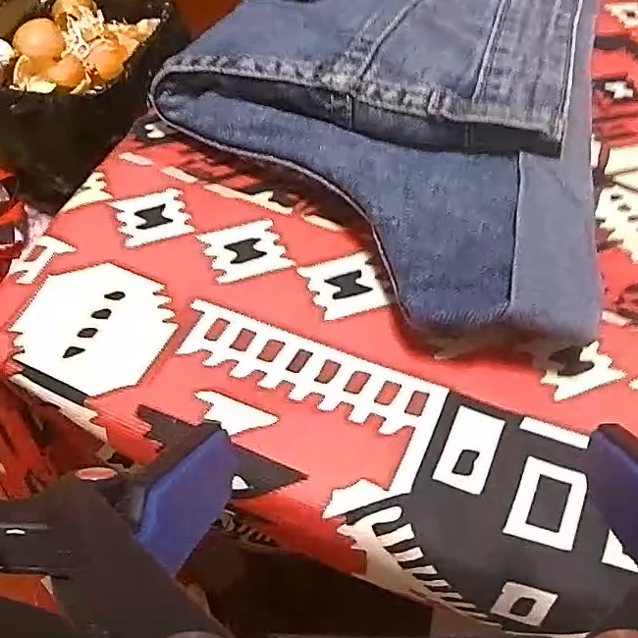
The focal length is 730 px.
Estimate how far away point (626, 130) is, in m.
0.35
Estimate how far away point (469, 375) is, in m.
0.24
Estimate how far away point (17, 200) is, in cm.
87.5
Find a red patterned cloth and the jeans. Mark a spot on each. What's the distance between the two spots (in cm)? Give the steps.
Red patterned cloth: pixel (187, 288), depth ≈ 25.8 cm
Jeans: pixel (411, 62), depth ≈ 30.7 cm
Gap in the image plane ≈ 12.6 cm
Depth gap = 30.7 − 25.8 = 4.9 cm
Total distance = √(gap in the image plane² + depth gap²) = √(12.6² + 4.9²) = 13.5 cm
